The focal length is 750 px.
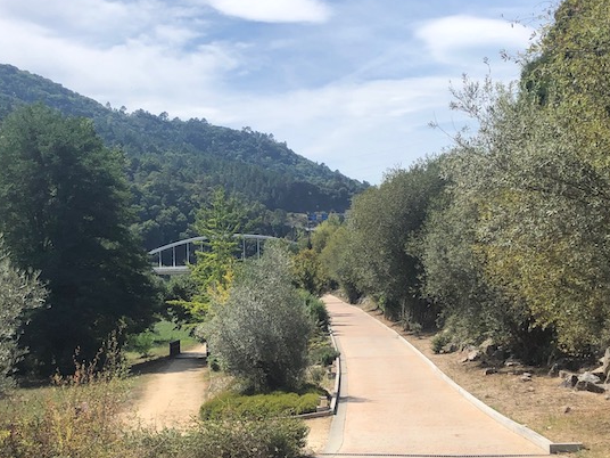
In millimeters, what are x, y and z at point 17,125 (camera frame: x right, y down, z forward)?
(-13146, -4715, 33709)

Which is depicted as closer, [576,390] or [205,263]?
[576,390]

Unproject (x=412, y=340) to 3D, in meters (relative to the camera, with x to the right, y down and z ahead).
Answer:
(5.00, 5.19, 34.96)

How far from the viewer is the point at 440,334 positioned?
30087mm

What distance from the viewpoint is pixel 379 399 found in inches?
744

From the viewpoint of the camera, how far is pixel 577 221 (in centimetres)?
951

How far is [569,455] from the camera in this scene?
11.8m

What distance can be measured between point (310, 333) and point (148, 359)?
70.3 feet

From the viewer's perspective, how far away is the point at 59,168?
3320cm

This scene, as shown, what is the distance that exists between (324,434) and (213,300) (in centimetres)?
884

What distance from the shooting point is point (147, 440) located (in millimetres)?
10569

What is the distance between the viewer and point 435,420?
15652mm

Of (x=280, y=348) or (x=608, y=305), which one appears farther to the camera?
(x=280, y=348)

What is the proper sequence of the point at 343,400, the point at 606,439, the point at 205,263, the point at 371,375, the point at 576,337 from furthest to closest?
the point at 205,263 > the point at 371,375 > the point at 343,400 > the point at 576,337 > the point at 606,439

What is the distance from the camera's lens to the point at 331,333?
37.9 meters

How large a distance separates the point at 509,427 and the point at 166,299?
105 ft

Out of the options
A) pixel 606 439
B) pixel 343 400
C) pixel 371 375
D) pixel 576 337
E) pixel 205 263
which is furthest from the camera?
pixel 205 263

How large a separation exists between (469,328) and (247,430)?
15143mm

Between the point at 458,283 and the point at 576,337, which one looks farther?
the point at 458,283

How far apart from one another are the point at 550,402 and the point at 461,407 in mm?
1939

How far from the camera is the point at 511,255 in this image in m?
13.3

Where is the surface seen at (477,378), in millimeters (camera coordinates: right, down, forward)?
(4912, 4284, 21459)

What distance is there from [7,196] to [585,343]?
24.7m
